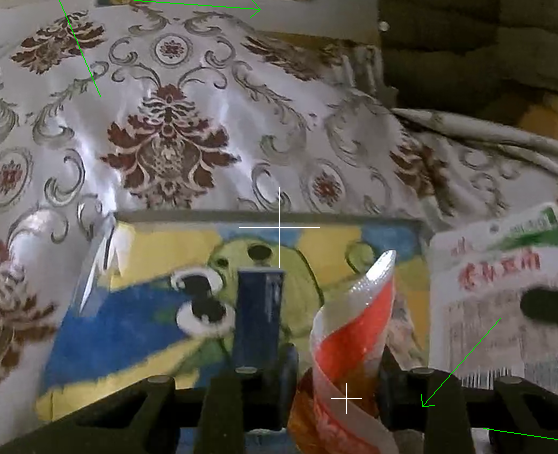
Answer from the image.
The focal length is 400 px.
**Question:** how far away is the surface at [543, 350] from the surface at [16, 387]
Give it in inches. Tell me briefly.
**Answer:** 13.5 inches or so.

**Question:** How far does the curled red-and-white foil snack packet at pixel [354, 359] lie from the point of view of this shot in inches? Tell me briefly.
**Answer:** Maybe 4.7 inches.

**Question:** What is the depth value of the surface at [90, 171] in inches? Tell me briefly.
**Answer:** 16.8 inches, roughly.

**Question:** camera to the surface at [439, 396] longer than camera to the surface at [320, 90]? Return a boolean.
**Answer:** false

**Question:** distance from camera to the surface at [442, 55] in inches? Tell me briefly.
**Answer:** I'd say 25.1 inches.

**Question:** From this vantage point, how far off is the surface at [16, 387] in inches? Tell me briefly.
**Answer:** The depth is 9.3 inches.

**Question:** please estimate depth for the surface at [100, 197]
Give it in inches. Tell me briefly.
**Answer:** Somewhere near 16.4 inches.

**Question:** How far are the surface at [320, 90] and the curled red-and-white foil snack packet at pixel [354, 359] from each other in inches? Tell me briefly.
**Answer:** Estimated: 20.4 inches.

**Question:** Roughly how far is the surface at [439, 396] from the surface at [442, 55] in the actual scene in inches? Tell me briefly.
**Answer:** It comes to 27.7 inches.

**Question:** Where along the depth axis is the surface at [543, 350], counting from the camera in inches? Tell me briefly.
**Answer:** Somewhere near 6.2 inches.

